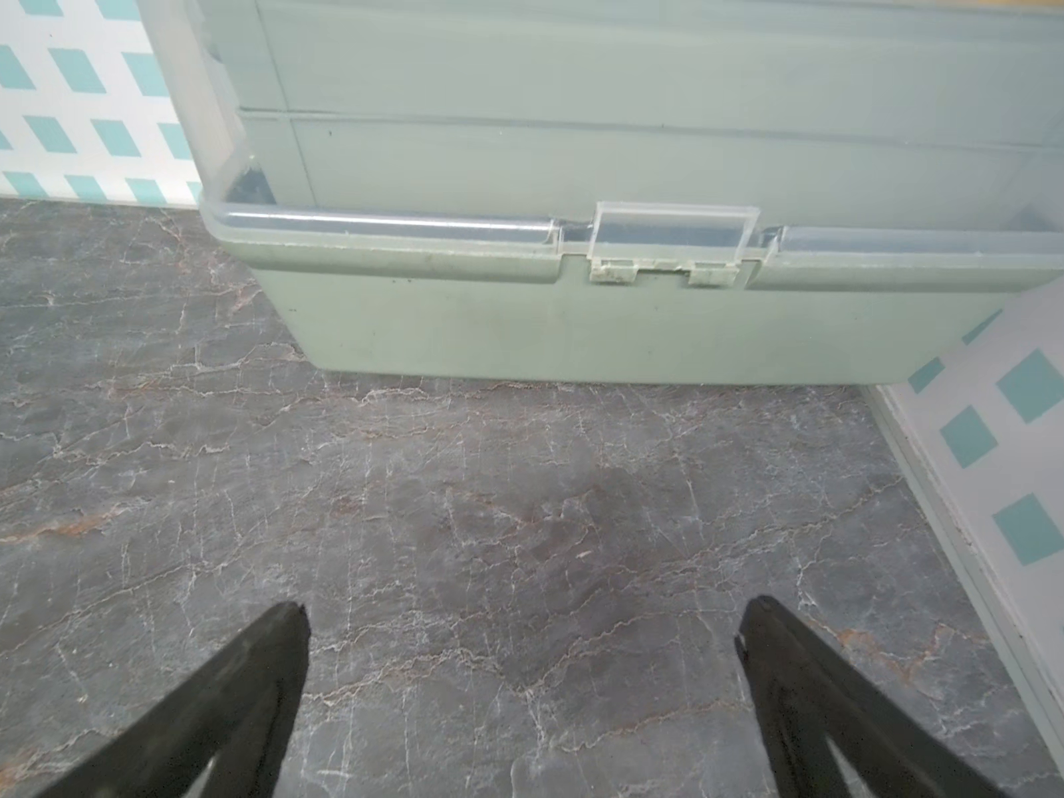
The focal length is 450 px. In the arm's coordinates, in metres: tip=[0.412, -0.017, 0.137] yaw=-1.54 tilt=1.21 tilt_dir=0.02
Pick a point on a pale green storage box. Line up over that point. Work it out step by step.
Pale green storage box: pixel (582, 316)
Spot straight below the gripper: (513, 736)
Error right in the picture ≈ 0.031 m
Error up in the picture ≈ 0.162 m
Picture right, in the arm's axes = (cos(yaw), sin(yaw)) = (cos(-1.54), sin(-1.54)) = (0.031, -1.000)
Picture up, in the arm's axes = (-sin(yaw), cos(yaw)) = (1.000, 0.031)
Move = error right × picture right + error up × picture up = 0.031 × (0.031, -1.000) + 0.162 × (1.000, 0.031) = (0.163, -0.026) m
New position = tip + move = (0.412, -0.017) + (0.163, -0.026) = (0.575, -0.043) m
Distance to move = √(0.163² + (-0.026)²) = 0.165 m
Already lined up (within 0.02 m)? 0.165 ≥ 0.02, so no
